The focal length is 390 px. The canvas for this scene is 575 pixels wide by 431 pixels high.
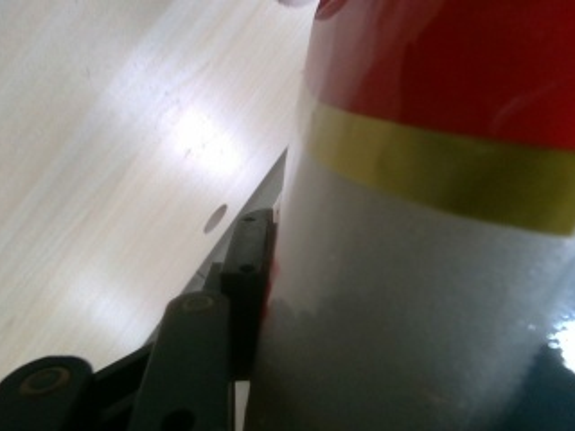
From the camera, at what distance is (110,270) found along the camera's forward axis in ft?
1.226

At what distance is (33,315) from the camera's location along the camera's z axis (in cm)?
30.4

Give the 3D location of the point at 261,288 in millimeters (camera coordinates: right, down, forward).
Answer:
(-6, 16, 86)

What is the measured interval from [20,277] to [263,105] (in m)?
0.294

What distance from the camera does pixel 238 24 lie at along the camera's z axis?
304mm

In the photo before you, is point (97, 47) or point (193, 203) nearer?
point (97, 47)

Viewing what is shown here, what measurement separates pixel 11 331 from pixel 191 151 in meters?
0.204

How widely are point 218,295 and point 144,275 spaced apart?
1.361ft

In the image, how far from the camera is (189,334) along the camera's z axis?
0.067 metres

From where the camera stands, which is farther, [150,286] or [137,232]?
[150,286]

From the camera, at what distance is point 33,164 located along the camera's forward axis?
0.691ft

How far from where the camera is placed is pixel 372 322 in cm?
6.1

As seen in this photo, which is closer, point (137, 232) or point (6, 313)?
point (6, 313)

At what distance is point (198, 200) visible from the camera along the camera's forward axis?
0.458 m

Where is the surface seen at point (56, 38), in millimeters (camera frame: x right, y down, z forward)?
(-106, -81, 177)

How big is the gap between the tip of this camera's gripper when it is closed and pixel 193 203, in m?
0.359

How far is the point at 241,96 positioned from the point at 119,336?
1.161 feet

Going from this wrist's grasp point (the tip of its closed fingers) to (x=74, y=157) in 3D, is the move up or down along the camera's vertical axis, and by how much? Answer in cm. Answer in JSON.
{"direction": "up", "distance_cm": 4.2}

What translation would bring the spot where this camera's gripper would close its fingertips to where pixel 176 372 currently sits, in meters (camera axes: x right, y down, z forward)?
(-0.025, 0.017, -0.054)

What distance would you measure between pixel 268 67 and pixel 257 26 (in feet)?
0.226

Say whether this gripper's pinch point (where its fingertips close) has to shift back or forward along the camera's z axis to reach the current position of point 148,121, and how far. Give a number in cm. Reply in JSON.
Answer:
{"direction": "forward", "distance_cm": 16.7}

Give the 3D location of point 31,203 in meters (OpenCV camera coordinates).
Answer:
(-0.150, -0.007, 0.228)

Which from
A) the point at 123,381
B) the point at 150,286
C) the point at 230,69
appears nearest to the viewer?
the point at 123,381

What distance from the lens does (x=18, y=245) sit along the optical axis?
0.783ft

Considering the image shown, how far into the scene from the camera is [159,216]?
0.394 meters

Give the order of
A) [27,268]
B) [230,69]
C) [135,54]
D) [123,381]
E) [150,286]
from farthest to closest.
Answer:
[150,286], [230,69], [27,268], [135,54], [123,381]

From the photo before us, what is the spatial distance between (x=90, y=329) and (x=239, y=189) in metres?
0.262
